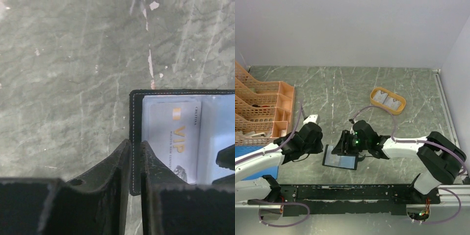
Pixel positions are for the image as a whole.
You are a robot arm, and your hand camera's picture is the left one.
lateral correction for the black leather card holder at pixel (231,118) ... right
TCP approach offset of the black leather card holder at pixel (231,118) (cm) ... 6
